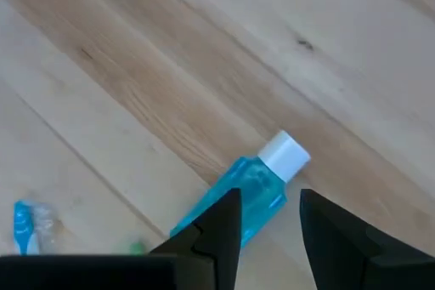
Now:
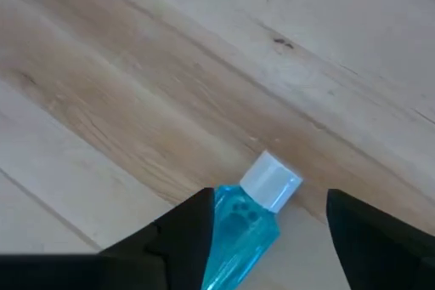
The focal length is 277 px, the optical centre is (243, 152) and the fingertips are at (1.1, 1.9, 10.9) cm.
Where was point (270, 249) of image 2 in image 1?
[279, 213]
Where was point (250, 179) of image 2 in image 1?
[266, 151]
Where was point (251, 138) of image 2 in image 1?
[270, 120]
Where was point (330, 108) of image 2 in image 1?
[339, 102]
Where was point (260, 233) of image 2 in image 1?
[271, 197]
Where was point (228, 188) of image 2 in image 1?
[247, 158]
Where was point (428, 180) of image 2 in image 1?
[418, 172]
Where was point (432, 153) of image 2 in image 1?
[423, 149]
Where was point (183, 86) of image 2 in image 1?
[218, 73]
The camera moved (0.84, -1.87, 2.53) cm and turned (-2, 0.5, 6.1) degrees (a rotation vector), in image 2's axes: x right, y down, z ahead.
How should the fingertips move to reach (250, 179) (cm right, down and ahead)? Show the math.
Same point in image 1: (266, 151)
Lens distortion: small
With the camera's turn undone = (266, 151) rotated by (2, -0.5, -6.1) degrees = (263, 139)
Parallax in y = 139 − 179 = -40 px
Pixels from centre = 139 − 152 = -13 px
Depth = (focal length × move down − pixels from centre × move ahead) / parallax = (277 × (-1.87) − (-13) × 2.53) / (-40) = (-517.99 − (-32.89)) / (-40) = -485.1 / (-40) = 12.1 cm
Right of the camera = (x − centre x) × depth / focal length = (250 − 243) × 12.1 / 277 = 0.3 cm
Down from the camera = (y − centre y) × depth / focal length = (179 − 152) × 12.1 / 277 = 1.2 cm
Offset = (right, down, depth) − fingertips = (0.3, 1.2, 12.1) − (1.1, 1.9, 10.9) = (-0.8, -0.7, 1.2) cm
Is that point where the fingertips would close? maybe
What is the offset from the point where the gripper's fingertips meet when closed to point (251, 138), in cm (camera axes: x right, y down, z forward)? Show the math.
Same point in image 1: (270, 120)
Lens distortion: small
With the camera's turn undone = (270, 120) rotated by (2, -0.5, -6.1) degrees = (264, 108)
Parallax in y = 108 − 138 = -30 px
Pixels from centre = 108 − 152 = -44 px
Depth = (focal length × move down − pixels from centre × move ahead) / parallax = (277 × (-1.87) − (-44) × 2.53) / (-30) = (-517.99 − (-111.32)) / (-30) = -406.67 / (-30) = 13.6 cm
Right of the camera = (x − centre x) × depth / focal length = (251 − 243) × 13.6 / 277 = 0.4 cm
Down from the camera = (y − centre y) × depth / focal length = (138 − 152) × 13.6 / 277 = -0.7 cm
Offset = (right, down, depth) − fingertips = (0.4, -0.7, 13.6) − (1.1, 1.9, 10.9) = (-0.7, -2.6, 2.7) cm
Is that point where the fingertips would close? no
